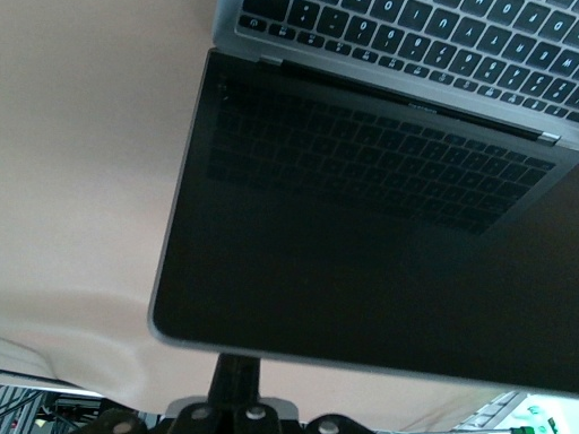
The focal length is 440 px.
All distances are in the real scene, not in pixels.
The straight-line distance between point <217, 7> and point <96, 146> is 14.3 cm.
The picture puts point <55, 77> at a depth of 28.8 cm.
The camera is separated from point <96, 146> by 32.6 cm.
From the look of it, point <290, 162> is 22.3 cm from the camera.
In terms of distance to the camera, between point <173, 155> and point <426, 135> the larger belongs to point <173, 155>.
